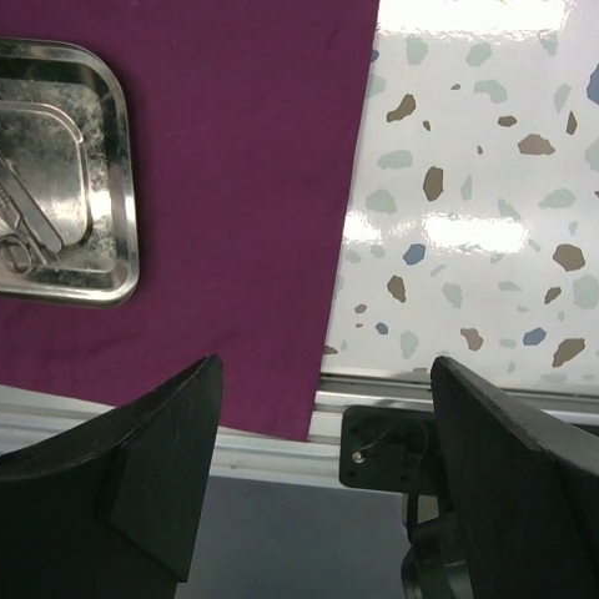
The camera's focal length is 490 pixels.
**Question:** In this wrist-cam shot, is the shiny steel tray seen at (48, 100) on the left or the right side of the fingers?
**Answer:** Left.

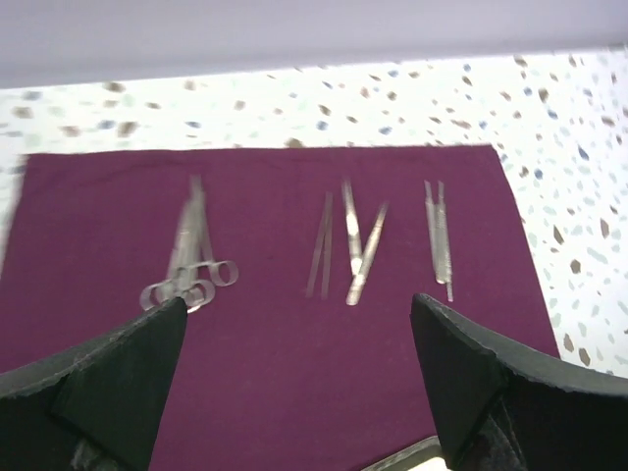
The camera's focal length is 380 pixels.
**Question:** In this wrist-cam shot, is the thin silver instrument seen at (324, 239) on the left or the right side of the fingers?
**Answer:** Right.

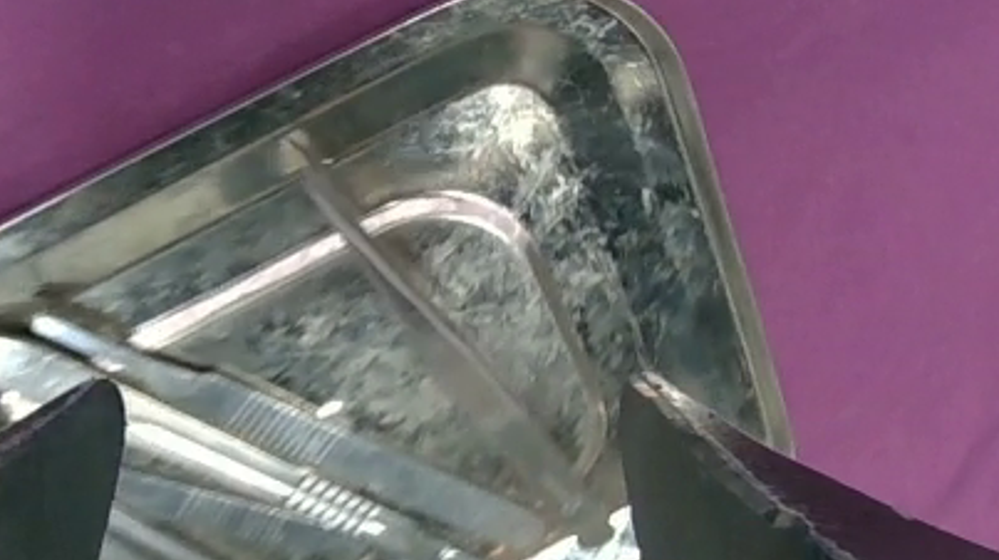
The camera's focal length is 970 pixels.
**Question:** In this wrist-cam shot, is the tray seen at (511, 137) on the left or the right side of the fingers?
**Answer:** Right.

